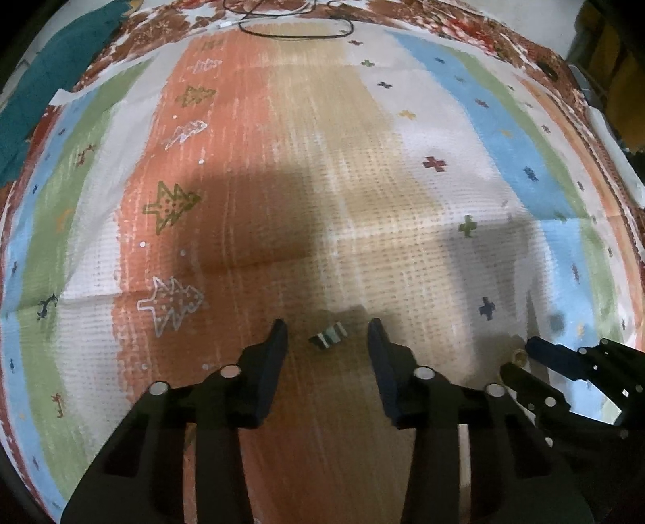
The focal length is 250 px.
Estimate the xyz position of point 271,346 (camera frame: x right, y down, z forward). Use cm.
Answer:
(-2.2, 3.2, 9.2)

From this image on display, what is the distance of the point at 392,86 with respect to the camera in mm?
196

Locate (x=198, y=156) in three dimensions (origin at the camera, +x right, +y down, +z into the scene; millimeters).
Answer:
(-92, -78, 148)

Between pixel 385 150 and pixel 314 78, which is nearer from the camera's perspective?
pixel 385 150

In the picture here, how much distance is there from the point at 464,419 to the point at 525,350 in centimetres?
11.9

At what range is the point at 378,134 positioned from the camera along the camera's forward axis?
0.168 meters

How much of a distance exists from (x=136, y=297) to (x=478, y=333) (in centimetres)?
20.8

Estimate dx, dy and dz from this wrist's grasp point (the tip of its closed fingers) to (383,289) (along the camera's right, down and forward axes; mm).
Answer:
(31, -22, 2)

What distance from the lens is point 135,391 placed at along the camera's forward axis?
9.5cm

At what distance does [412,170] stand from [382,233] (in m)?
0.060

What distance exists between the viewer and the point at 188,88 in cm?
17.4

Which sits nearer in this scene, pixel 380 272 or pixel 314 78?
pixel 380 272

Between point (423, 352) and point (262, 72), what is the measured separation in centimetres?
27.6

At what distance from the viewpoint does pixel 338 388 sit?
11.5 cm

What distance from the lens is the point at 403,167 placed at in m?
0.160

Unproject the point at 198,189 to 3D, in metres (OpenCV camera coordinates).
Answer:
(-0.083, -0.049, 0.140)

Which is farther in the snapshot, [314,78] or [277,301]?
[314,78]

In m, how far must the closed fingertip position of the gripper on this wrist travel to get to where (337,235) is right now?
0.052

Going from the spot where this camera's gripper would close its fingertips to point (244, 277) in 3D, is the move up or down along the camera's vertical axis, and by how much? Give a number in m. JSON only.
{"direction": "up", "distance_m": 0.029}

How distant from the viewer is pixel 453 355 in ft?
0.408

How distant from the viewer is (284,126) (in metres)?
0.163

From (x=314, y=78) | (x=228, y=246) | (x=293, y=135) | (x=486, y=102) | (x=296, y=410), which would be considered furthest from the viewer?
(x=486, y=102)

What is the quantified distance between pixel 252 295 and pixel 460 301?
0.121m

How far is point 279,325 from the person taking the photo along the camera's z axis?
10.8 centimetres

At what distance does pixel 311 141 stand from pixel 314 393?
0.521 feet

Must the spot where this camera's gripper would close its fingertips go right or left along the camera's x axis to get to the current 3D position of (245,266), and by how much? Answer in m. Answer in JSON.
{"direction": "left", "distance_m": 0.044}

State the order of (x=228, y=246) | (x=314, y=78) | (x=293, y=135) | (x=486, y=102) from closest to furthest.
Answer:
(x=228, y=246)
(x=293, y=135)
(x=314, y=78)
(x=486, y=102)
